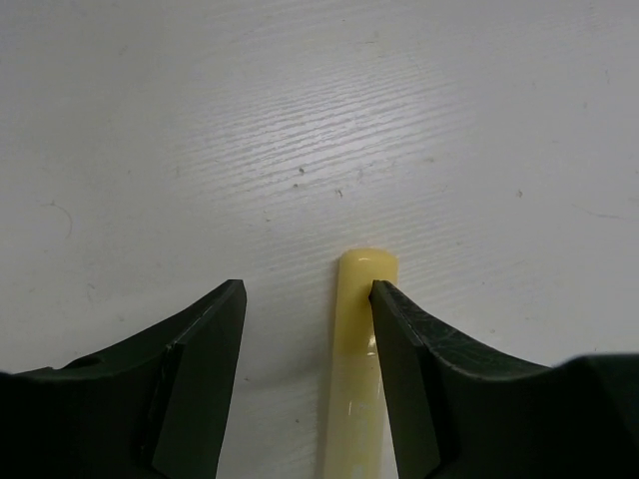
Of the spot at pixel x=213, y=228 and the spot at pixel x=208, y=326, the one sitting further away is the spot at pixel x=213, y=228.
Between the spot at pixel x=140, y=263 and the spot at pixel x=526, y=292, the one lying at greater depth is the spot at pixel x=526, y=292.
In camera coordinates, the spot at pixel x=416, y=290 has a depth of 171 millimeters.
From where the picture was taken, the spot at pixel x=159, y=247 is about 156 millimeters away.
